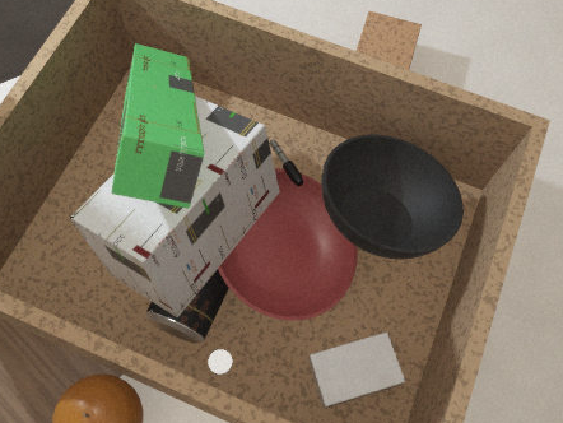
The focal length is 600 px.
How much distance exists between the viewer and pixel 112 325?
51.6cm

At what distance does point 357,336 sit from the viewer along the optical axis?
51.8cm

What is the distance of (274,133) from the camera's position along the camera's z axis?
0.595m

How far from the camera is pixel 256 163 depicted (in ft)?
1.389

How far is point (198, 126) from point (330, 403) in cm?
24.8

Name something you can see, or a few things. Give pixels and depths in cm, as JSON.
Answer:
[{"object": "coin", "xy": [219, 362], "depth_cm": 50.4}, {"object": "bowl", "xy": [292, 256], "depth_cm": 51.2}, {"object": "block", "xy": [356, 370], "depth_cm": 48.5}]

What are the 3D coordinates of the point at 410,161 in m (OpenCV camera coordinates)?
(0.115, -0.045, 0.530)

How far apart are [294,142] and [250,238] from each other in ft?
0.441

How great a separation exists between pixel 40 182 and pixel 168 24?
0.186 metres

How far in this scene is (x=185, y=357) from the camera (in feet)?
1.664

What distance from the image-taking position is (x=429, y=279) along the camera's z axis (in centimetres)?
54.0

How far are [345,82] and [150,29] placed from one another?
0.196 metres

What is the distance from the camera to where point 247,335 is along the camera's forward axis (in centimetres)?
51.6

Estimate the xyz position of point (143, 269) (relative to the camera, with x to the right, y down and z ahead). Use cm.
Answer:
(-8.6, 3.6, 37.2)

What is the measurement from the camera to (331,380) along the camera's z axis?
0.481 m
